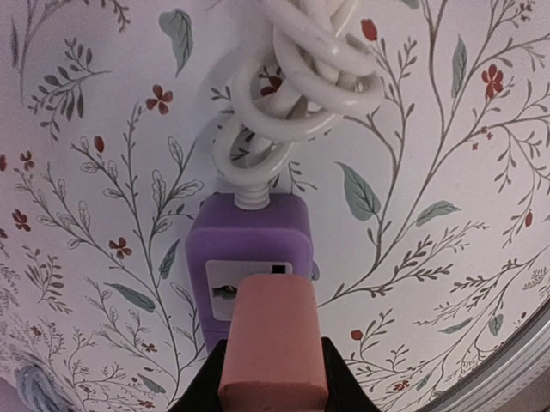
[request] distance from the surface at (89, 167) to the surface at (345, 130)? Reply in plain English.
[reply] The distance separating the surface at (89, 167) and the surface at (345, 130) is roughly 12.2 cm.
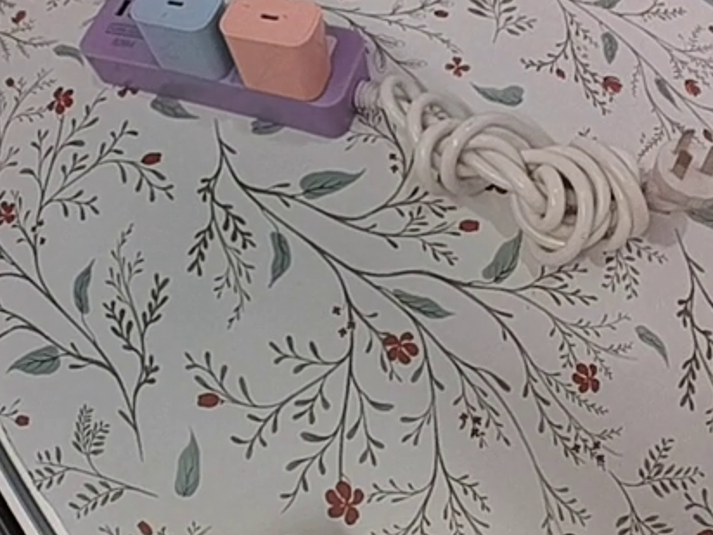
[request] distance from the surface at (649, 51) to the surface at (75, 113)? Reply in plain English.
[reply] The distance separating the surface at (649, 51) and the surface at (75, 113) is roughly 34.1 cm.
